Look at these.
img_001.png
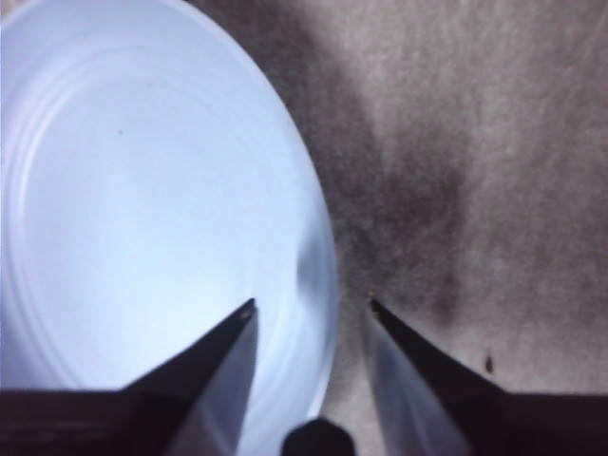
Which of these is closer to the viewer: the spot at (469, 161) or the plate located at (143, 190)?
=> spot at (469, 161)
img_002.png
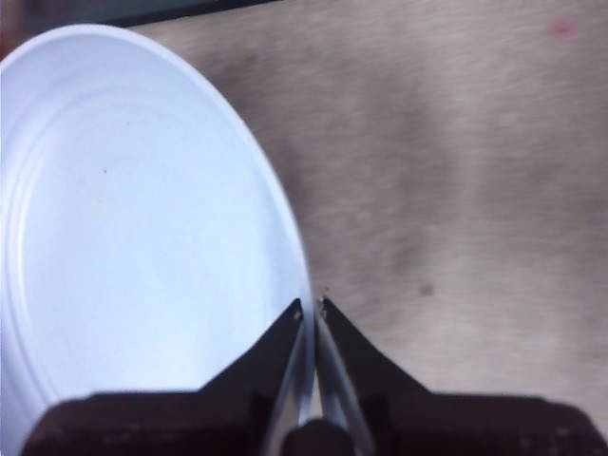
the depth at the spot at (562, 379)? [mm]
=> 187
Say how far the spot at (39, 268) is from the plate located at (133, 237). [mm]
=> 58
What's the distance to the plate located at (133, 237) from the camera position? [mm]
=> 185
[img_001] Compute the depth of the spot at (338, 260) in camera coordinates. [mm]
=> 145
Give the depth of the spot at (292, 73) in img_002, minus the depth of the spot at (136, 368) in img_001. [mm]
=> 75
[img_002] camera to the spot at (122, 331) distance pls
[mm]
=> 191
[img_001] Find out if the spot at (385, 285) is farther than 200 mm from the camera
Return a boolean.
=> False
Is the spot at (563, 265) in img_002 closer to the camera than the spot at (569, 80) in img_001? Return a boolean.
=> False
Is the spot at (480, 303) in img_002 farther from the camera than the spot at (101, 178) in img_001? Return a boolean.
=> True
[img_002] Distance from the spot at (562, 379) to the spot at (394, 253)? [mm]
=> 90
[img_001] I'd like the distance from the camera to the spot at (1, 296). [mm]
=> 187
